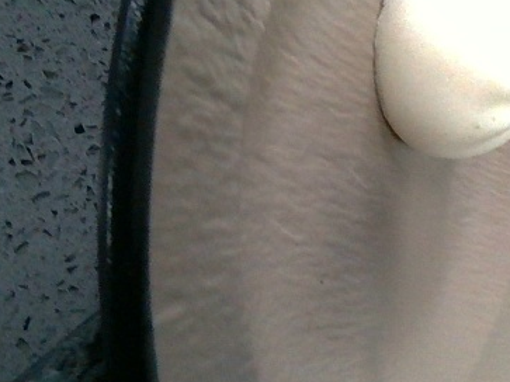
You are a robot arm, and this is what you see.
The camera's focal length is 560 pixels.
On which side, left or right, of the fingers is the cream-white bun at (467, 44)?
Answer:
Right.
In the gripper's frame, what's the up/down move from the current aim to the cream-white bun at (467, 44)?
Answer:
32 mm up.
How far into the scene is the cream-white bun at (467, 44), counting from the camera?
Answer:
Around 124 mm.
